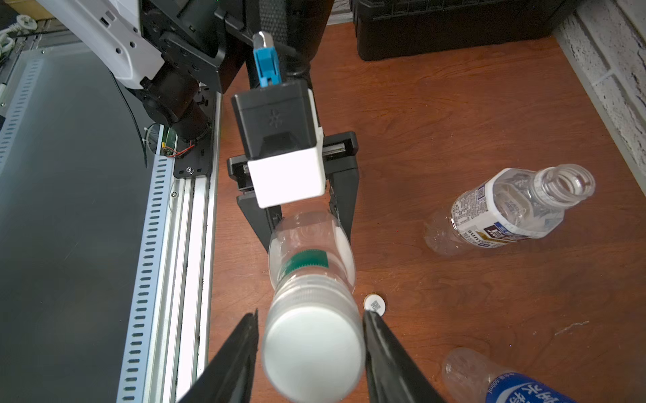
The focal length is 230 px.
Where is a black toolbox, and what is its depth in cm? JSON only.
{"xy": [398, 27], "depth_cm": 41.0}
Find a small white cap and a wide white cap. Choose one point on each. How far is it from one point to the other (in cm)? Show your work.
Small white cap: at (373, 303), depth ≈ 33.3 cm
Wide white cap: at (313, 343), depth ≈ 7.6 cm
Difference in the image plane ≈ 13.4 cm
Depth difference = 33.3 − 7.6 = 25.7 cm
Distance = √(difference in the image plane² + depth difference²) = √(13.4² + 25.7²) = 29.0 cm
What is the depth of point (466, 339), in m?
0.321
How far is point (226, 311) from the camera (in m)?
0.356
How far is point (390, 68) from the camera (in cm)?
46.7
